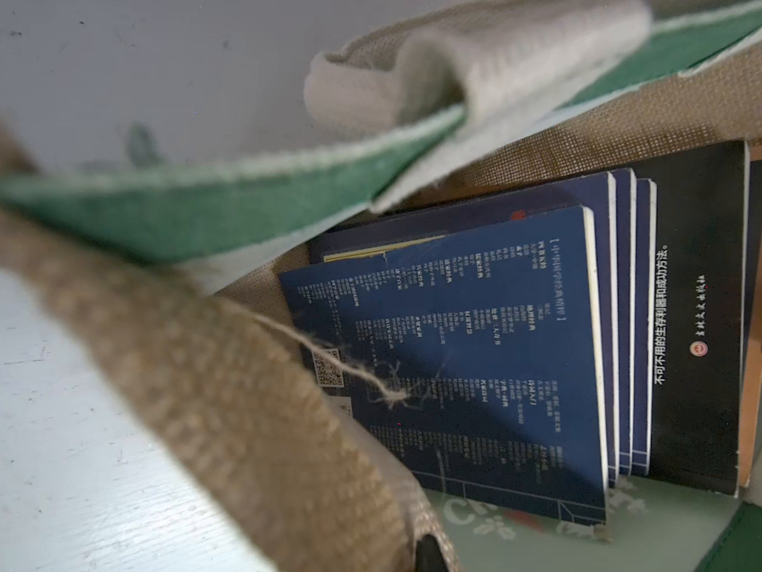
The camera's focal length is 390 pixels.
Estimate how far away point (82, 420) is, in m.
0.218
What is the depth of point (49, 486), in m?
0.213
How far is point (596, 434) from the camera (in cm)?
15.4
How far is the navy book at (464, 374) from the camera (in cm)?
17.5
